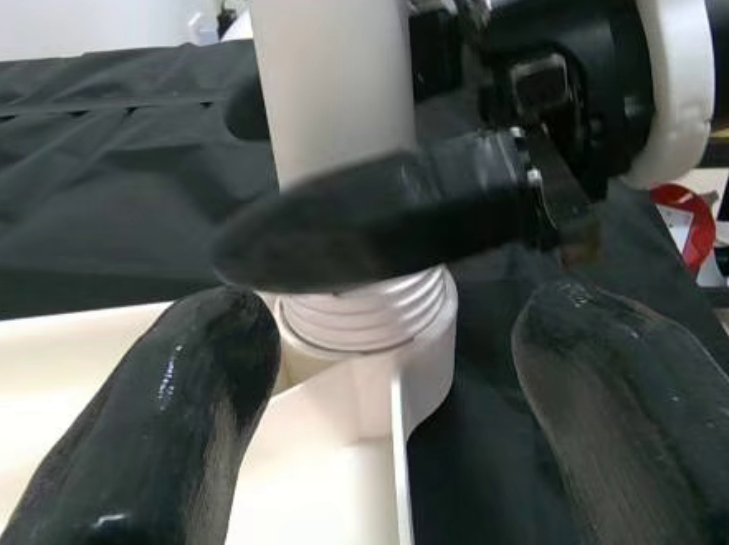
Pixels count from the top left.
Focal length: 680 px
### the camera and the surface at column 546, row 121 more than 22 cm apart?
No.

